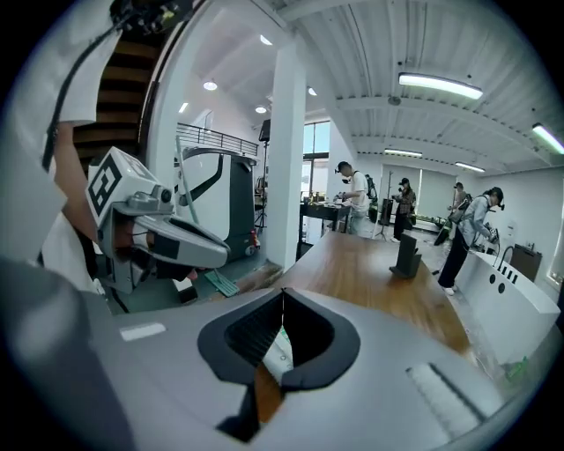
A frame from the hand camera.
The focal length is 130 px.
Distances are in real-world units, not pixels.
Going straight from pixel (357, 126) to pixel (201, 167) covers 386.0 cm.
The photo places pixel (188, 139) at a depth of 443.3 cm.
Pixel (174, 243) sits 10.3 cm from the camera.
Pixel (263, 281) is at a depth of 103.5 cm.
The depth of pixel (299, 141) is 104.0 cm.
